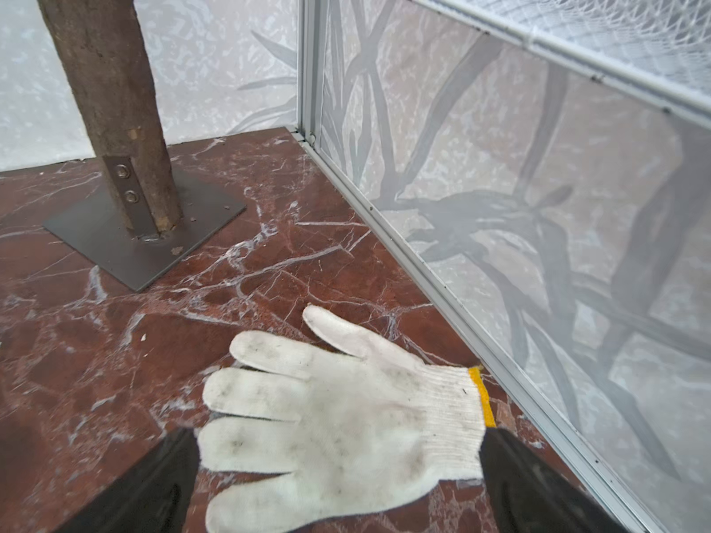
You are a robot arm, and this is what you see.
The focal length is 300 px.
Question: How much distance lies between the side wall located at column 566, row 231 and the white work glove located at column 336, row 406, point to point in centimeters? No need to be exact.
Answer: 23 cm

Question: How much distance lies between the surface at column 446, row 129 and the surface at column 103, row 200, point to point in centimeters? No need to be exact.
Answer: 38 cm

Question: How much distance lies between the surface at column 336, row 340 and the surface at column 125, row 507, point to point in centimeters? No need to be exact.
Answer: 19 cm

